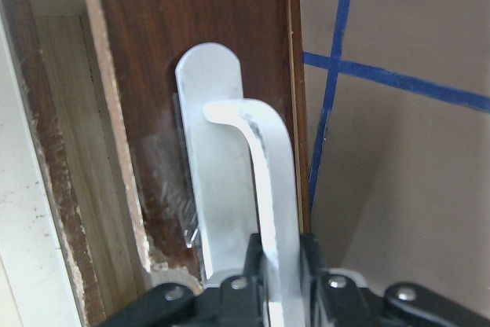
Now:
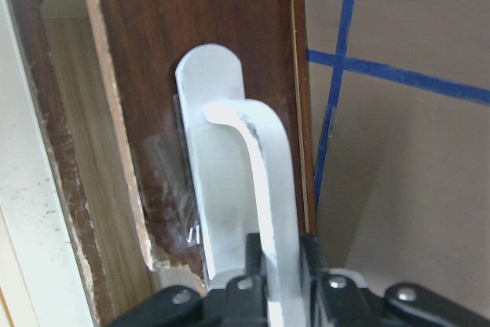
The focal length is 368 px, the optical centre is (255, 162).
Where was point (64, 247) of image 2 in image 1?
[54, 253]
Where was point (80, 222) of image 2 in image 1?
[71, 227]
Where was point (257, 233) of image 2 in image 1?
moved
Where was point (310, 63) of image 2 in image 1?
[305, 65]
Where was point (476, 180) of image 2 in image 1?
[471, 184]
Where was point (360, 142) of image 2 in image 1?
[354, 145]
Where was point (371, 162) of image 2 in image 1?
[366, 165]
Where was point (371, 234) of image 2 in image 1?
[365, 238]
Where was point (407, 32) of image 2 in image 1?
[404, 36]
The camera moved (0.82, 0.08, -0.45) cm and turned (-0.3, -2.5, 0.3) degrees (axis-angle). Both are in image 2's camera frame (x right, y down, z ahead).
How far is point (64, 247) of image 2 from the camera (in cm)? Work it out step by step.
Match in image 1: (54, 253)
Lens distortion: small
With the camera's turn undone = (54, 253) rotated by (0.3, 2.5, -0.3) degrees = (75, 250)
Shift in x = 75 - 64 = 11 px
Pixels from centre = 75 - 255 = -180 px
Depth = (focal length * move right - pixels from centre * move ahead) / shift = (368 * 0.82 - (-180) * (-0.45)) / 11 = (301.76 - 81) / 11 = 220.76 / 11 = 20.1 cm
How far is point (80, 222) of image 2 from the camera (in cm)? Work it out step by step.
Match in image 1: (71, 227)
Lens distortion: small
With the camera's turn undone = (71, 227) rotated by (0.3, 2.5, -0.3) degrees = (91, 225)
Shift in x = 91 - 80 = 11 px
Pixels from centre = 91 - 255 = -164 px
Depth = (focal length * move right - pixels from centre * move ahead) / shift = (368 * 0.82 - (-164) * (-0.45)) / 11 = (301.76 - 73.8) / 11 = 227.96 / 11 = 20.7 cm
